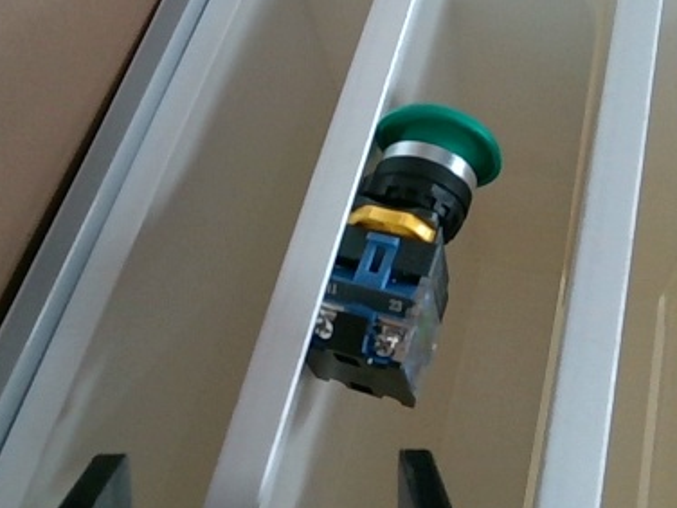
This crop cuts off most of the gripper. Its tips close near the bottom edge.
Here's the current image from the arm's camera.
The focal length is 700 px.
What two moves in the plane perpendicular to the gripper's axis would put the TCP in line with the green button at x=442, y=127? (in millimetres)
right by 46 / up by 85
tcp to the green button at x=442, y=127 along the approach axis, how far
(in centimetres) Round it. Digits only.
3
